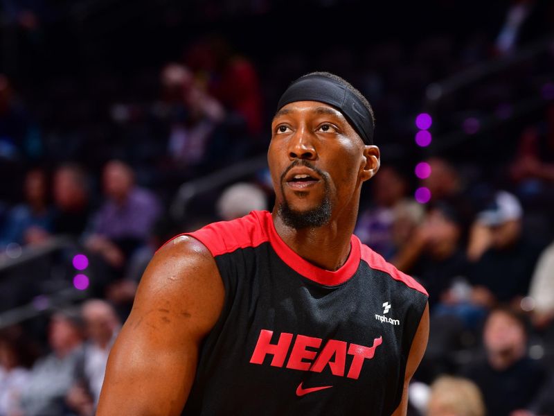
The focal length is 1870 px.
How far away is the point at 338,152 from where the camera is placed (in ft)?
16.1

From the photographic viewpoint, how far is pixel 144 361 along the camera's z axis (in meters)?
4.39

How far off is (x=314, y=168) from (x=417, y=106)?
13097mm

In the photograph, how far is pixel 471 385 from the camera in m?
10.5

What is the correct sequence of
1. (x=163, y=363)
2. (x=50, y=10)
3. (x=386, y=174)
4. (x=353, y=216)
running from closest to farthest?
(x=163, y=363) < (x=353, y=216) < (x=386, y=174) < (x=50, y=10)

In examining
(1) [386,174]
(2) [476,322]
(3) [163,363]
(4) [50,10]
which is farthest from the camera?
(4) [50,10]

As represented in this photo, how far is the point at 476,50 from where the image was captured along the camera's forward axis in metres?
18.4

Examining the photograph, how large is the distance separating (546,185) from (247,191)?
406 cm

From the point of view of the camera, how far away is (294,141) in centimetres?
489

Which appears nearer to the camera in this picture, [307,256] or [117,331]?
[307,256]

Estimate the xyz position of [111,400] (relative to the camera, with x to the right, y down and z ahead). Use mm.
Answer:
(-388, 449, 4359)

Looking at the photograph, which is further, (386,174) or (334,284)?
(386,174)

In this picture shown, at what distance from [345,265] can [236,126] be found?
13.4 m

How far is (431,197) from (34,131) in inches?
279

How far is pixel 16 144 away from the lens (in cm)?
2114

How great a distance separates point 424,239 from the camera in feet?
46.2

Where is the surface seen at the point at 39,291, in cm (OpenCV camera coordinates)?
(-220, 77, 1728)

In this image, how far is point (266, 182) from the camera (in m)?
16.7

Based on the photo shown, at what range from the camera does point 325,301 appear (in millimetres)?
4980

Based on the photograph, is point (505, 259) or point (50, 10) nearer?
point (505, 259)

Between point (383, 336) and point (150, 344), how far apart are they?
3.08 ft

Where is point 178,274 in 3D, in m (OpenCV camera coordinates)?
(-0.24, 0.16, 4.51)

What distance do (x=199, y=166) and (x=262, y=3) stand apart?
6.02 m
